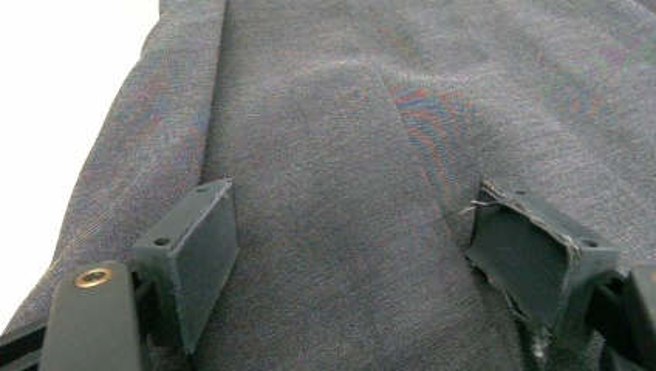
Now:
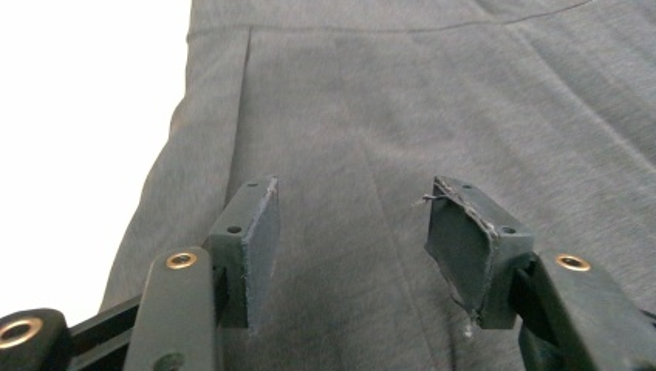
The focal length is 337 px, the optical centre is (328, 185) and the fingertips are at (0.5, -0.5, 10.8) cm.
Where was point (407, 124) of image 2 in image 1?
[430, 46]
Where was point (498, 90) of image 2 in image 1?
[538, 4]
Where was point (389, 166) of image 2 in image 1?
[413, 90]
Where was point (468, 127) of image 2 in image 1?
[505, 46]
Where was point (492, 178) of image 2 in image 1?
[543, 100]
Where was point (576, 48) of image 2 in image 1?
out of view
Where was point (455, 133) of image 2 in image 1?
[490, 53]
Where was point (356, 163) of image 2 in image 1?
[372, 87]
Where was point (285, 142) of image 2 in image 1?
[282, 73]
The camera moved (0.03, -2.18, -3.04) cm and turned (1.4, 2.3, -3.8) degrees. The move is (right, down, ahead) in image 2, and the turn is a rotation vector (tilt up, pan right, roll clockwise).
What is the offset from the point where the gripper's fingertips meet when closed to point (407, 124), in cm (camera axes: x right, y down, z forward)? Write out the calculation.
Same point in image 1: (430, 46)
Lens distortion: small
Corrected for the turn = (430, 46) rotated by (-1.4, -2.3, 3.8) degrees = (423, 64)
Shift in y = 64 - 124 = -60 px
Pixels from centre = 64 - 185 = -121 px
Depth = (focal length × move down - pixels from centre × move ahead) / shift = (337 × (-2.18) - (-121) × (-3.04)) / (-60) = (-734.66 - 367.84) / (-60) = -1102.5 / (-60) = 18.4 cm
Right of the camera = (x - centre x) × depth / focal length = (407 - 328) × 18.4 / 337 = 4.3 cm
Down from the camera = (y - centre y) × depth / focal length = (124 - 185) × 18.4 / 337 = -3.3 cm
From the fingertips = (right, down, depth) - fingertips = (4.3, -3.3, 18.4) - (0.5, -0.5, 10.8) = (3.8, -2.8, 7.6) cm
Is that point where the fingertips would close? no
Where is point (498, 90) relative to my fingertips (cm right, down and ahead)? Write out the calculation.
Same point in image 1: (538, 4)
Lens distortion: small
Corrected for the turn = (538, 4) rotated by (-1.4, -2.3, 3.8) degrees = (528, 32)
Shift in y = 32 - 90 = -58 px
Pixels from centre = 32 - 185 = -153 px
Depth = (focal length × move down - pixels from centre × move ahead) / shift = (337 × (-2.18) - (-153) × (-3.04)) / (-58) = (-734.66 - 465.12) / (-58) = -1199.78 / (-58) = 20.7 cm
Right of the camera ≈ 10.6 cm
Down from the camera ≈ -5.9 cm
From the fingertips = (right, down, depth) - fingertips = (10.6, -5.9, 20.7) - (0.5, -0.5, 10.8) = (10.1, -5.4, 9.9) cm
Is that point where the fingertips would close? no
